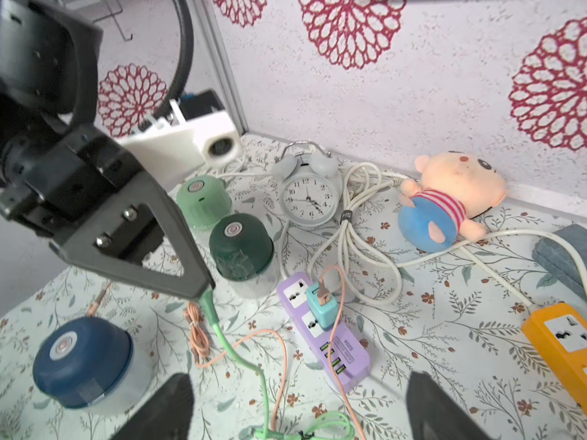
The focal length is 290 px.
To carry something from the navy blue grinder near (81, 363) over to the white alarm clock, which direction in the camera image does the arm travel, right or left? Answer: right
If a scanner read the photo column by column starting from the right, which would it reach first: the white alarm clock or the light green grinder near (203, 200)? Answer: the white alarm clock
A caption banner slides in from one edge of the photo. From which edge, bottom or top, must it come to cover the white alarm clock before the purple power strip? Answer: top
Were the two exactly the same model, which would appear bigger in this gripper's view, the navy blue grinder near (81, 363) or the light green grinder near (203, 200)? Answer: the navy blue grinder
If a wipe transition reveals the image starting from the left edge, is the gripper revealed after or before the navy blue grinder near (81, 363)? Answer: after
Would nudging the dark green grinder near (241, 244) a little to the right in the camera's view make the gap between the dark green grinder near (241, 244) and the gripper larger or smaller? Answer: smaller
